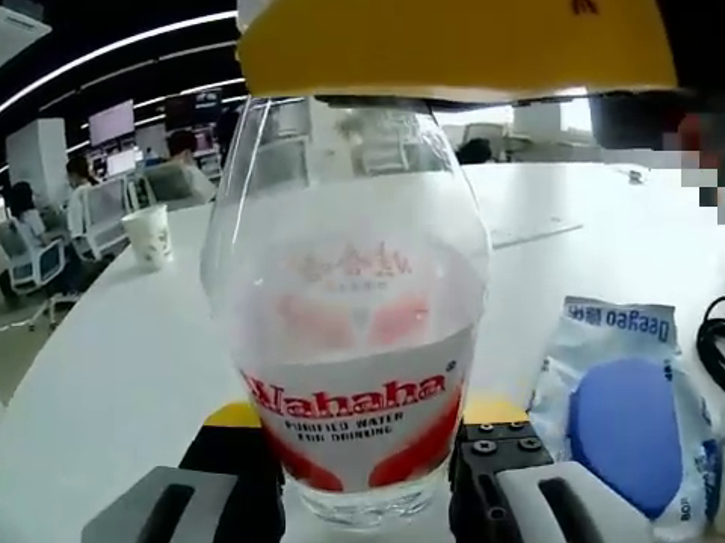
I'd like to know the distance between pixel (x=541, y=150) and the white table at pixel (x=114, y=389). Estimated: 113.0 inches.
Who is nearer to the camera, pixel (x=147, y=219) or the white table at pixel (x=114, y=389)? That would be the white table at pixel (x=114, y=389).
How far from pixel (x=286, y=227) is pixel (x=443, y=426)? They're about 2.3 inches apart.
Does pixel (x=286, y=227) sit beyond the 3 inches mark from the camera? No
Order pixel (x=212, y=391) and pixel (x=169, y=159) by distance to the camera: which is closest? That's pixel (x=212, y=391).
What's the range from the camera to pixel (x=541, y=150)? Roughly 87.7 inches from the viewpoint.
